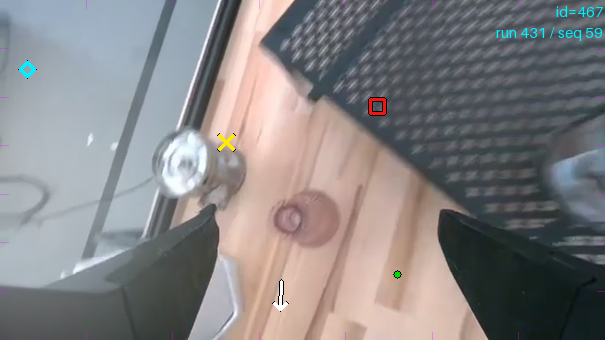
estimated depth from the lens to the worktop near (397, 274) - 14 inches
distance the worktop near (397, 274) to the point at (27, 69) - 95 inches
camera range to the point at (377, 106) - 9 inches
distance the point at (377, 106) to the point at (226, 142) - 10 inches
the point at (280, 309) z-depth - 15 inches
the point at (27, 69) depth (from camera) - 71 inches
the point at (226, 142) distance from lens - 17 inches
